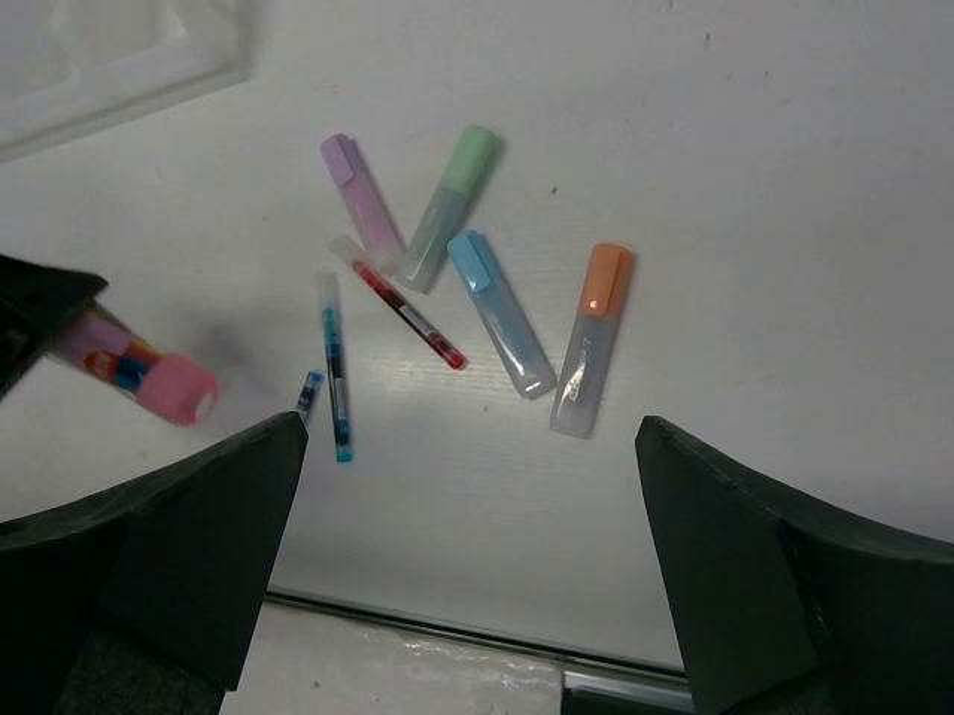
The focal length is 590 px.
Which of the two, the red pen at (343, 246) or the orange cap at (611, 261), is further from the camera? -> red pen
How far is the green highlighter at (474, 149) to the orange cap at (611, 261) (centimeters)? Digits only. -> 12
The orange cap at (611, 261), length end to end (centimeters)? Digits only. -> 4
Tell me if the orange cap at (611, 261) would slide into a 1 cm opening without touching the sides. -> no
